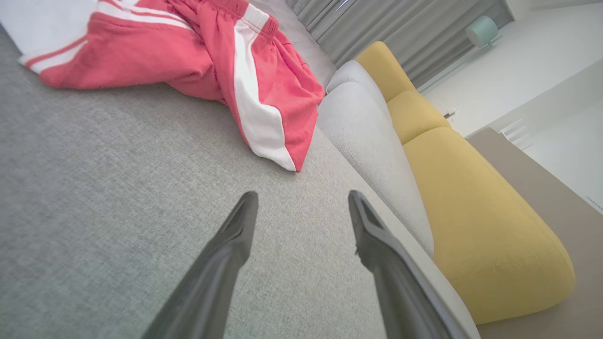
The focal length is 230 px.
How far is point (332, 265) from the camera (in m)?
0.229
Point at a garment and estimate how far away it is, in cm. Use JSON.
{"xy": [208, 46], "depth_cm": 17.5}
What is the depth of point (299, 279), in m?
0.191
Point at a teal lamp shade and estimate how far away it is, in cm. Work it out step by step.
Pixel: (482, 29)
Edges: (474, 21), (491, 42)
Size in pixels = √((491 - 474)² + (42 - 21)²) = 27 px
Physical size ≈ 29.3 cm
Distance = focal length · physical size / size in pixels = 230 · 29.3 / 27 = 249.6 cm
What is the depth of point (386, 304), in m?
0.068
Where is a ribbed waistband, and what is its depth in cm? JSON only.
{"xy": [262, 22], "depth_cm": 20.3}
